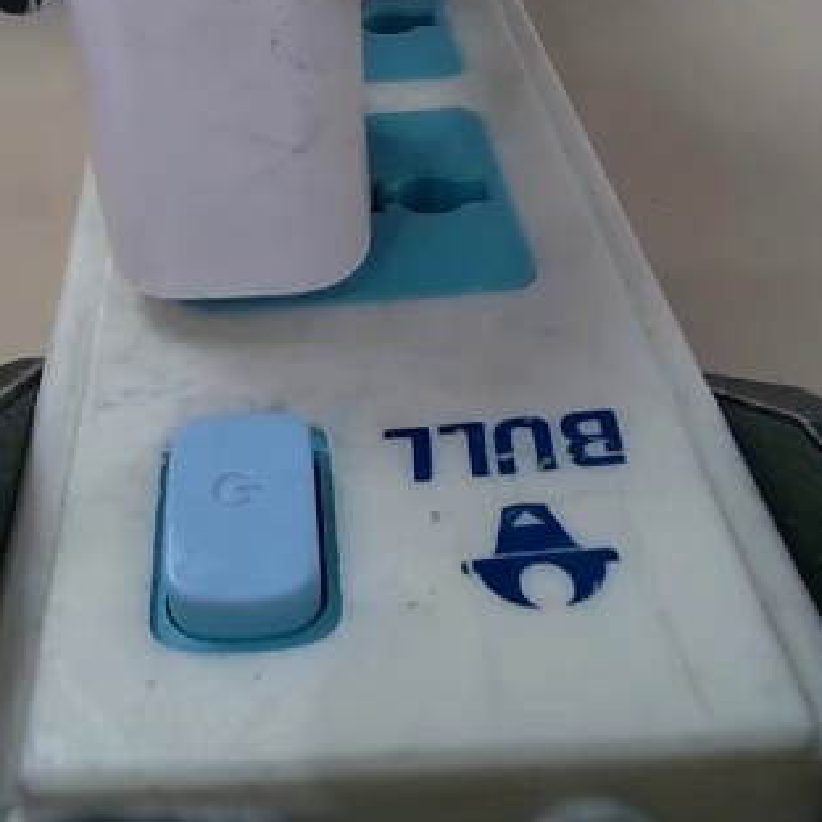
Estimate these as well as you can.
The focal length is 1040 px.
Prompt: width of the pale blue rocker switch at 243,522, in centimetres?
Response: 1.1 centimetres

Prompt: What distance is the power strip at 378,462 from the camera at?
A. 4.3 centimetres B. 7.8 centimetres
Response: B. 7.8 centimetres

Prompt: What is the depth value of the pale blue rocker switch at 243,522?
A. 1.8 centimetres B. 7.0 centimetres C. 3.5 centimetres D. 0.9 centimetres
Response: B. 7.0 centimetres

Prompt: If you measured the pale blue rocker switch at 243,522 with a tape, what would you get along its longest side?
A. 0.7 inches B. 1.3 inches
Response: A. 0.7 inches

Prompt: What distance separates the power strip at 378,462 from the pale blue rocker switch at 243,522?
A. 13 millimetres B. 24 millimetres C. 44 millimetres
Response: A. 13 millimetres

